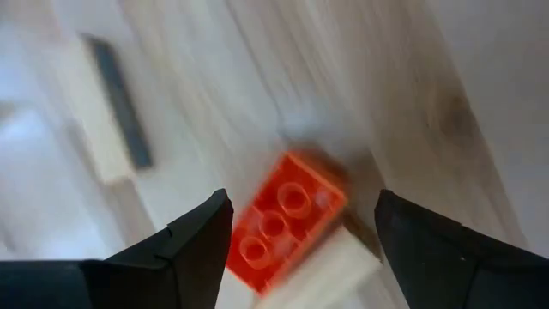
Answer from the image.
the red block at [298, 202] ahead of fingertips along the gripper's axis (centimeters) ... 0.6
